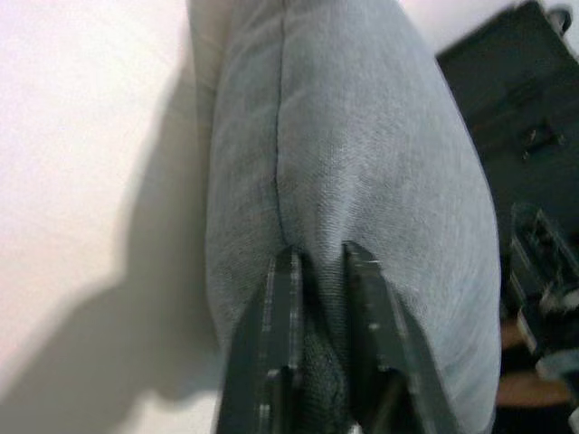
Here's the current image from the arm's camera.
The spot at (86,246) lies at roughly 12.4 centimeters from the camera.
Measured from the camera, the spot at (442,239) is 13.6 centimeters away.
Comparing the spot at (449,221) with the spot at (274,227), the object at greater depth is the spot at (449,221).
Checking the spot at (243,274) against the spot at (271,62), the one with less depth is the spot at (243,274).
